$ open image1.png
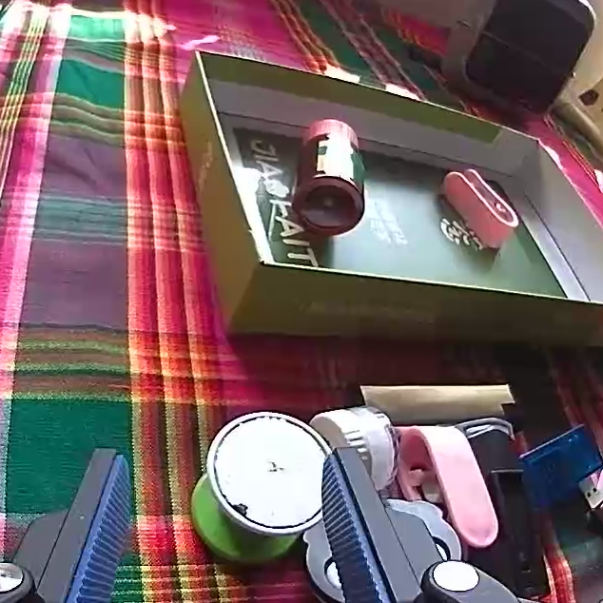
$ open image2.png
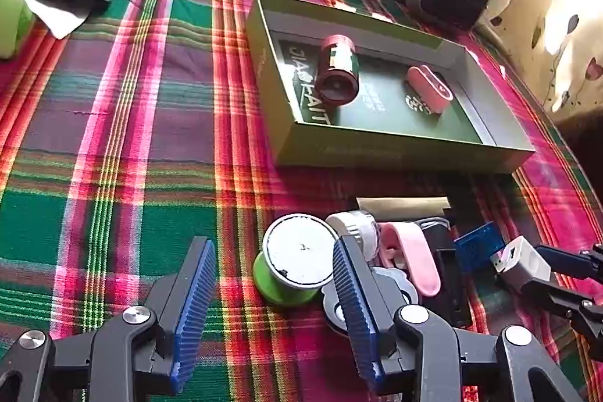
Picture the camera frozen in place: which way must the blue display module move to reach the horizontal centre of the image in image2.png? left
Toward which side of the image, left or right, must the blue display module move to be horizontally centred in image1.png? left
